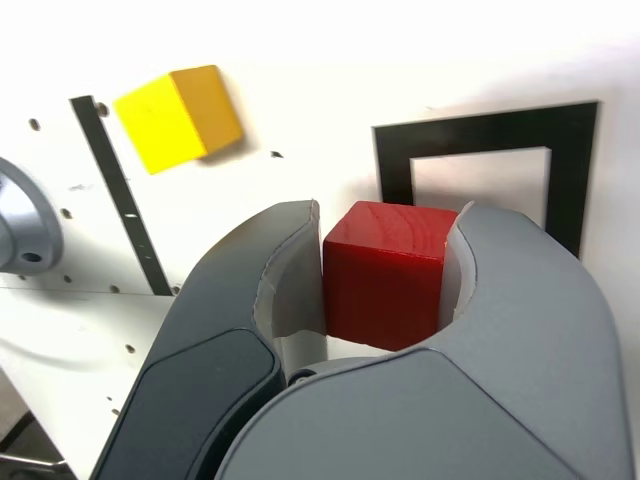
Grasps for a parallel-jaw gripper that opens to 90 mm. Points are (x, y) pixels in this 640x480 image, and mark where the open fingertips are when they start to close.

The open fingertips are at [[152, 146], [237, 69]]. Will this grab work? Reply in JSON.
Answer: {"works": true}

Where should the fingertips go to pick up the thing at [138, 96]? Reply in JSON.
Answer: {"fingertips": [[191, 175], [201, 47]]}

